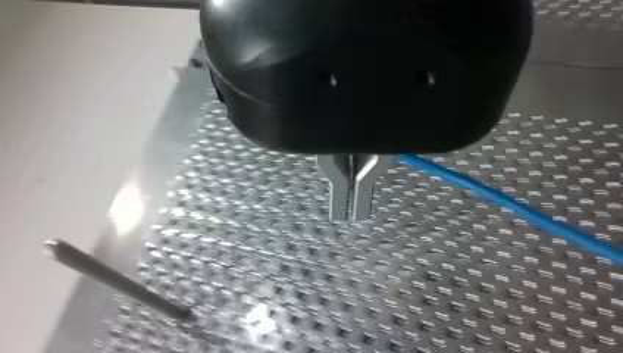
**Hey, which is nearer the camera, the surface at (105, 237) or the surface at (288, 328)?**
the surface at (288, 328)

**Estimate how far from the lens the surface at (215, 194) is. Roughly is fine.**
roughly 0.44 m

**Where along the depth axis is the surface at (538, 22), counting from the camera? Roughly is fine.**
roughly 0.47 m

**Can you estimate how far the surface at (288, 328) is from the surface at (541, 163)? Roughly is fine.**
roughly 0.26 m

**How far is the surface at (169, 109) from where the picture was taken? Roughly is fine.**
roughly 0.50 m

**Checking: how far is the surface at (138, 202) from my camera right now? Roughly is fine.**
roughly 0.45 m

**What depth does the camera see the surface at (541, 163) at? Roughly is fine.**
roughly 0.39 m

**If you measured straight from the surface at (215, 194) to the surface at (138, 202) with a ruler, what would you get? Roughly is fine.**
roughly 0.08 m

